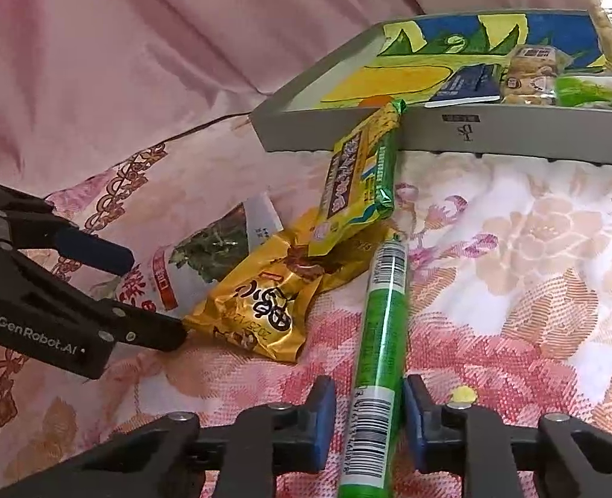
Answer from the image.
Prompt: Which is farther out, the point at column 464, row 41 or the point at column 274, row 86?
Response: The point at column 274, row 86

Prompt: Between the point at column 374, row 131 and the point at column 486, row 270, which is further from where the shot was taken?
Response: The point at column 374, row 131

Prompt: I want to know how far the point at column 574, row 89 is from the camera. Measure in millimetres. No need to be exact.
Response: 202 millimeters

Prompt: Please compute the straight-line distance between the point at column 567, row 456 and the point at column 29, row 4. Measure in millimetres. No need to be exact.
Response: 756 millimeters

Prompt: Quick sanity check: the point at column 29, row 4 more than 200 millimeters out from the camera?
Response: Yes

Prompt: Find the distance between the point at column 567, row 456 and the camera. Measure in millimetres. No need to be exact.
Response: 64 millimeters

Prompt: Report the point-to-point distance between the point at column 574, row 89 and the point at column 374, row 131. Measure in millimetres. No need to be exact.
Response: 116 millimeters

